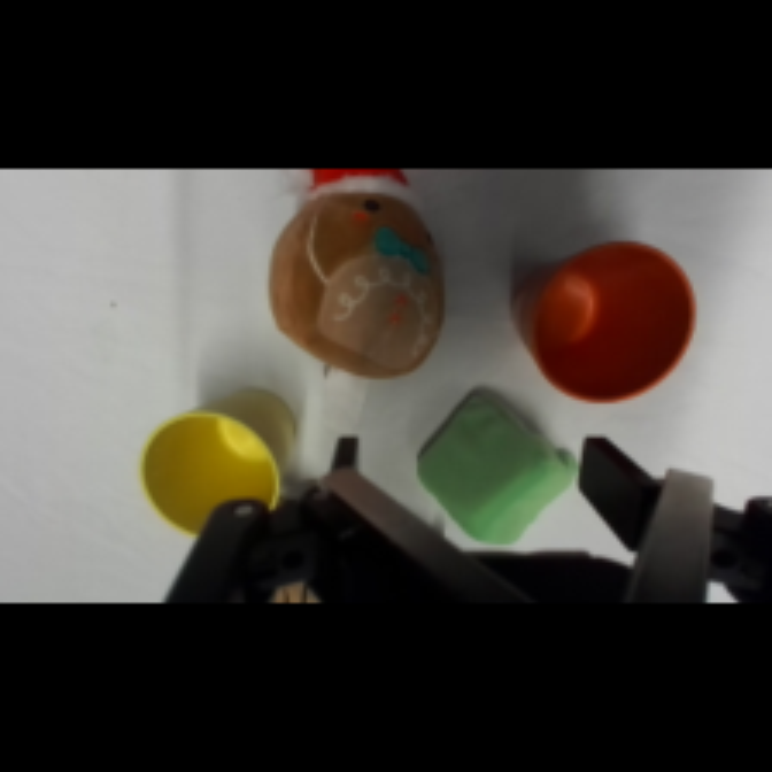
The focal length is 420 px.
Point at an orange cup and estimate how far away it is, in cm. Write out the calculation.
Position in the image: (608, 318)
Opposite edges: (530, 349), (690, 296)
Size in pixels = sqrt((690 - 530)^2 + (349 - 296)^2) = 169 px
True size: about 9.7 cm
Distance from the camera = focal length * true size / size in pixels = 420 * 9.7 / 169 = 24.1 cm
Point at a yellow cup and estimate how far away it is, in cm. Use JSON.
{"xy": [208, 470], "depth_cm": 28.4}
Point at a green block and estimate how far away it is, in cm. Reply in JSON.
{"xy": [494, 466], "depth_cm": 26.8}
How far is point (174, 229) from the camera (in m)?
0.272
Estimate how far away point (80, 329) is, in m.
0.291
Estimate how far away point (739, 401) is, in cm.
29.1
